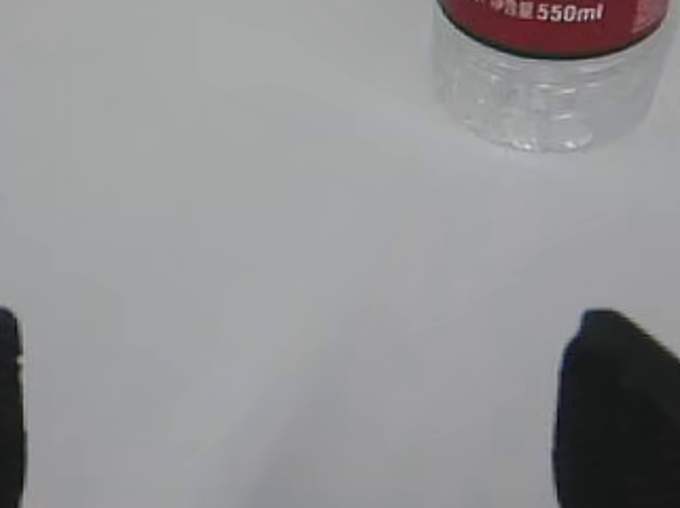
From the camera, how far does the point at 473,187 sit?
0.949 feet

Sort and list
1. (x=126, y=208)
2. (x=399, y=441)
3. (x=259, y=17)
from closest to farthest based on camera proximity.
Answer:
1. (x=399, y=441)
2. (x=126, y=208)
3. (x=259, y=17)

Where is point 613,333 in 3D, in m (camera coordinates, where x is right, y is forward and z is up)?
(0.029, 0.113, -0.008)

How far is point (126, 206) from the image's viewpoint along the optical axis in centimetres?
28.8

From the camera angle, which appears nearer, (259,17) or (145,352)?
(145,352)

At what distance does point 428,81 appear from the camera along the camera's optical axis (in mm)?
321

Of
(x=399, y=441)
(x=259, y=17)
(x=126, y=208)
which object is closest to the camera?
(x=399, y=441)

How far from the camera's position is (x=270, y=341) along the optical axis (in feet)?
0.84

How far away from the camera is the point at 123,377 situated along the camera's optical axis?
0.25 m

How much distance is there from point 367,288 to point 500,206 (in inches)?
1.81

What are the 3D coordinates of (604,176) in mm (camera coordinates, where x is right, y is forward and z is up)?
(73, 291, 22)

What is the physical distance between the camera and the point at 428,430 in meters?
0.24

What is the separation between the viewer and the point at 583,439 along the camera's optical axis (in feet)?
0.38

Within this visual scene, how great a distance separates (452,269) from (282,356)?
50 millimetres

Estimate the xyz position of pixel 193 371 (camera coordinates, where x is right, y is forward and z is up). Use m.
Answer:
(-0.035, 0.251, -0.028)

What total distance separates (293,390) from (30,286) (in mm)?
77

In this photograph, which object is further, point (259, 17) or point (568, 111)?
point (259, 17)

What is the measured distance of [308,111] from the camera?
12.34 inches

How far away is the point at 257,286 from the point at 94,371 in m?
0.05

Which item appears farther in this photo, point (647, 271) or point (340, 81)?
point (340, 81)

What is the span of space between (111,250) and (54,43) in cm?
10.0

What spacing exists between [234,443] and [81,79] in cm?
14.5

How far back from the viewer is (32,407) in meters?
0.24
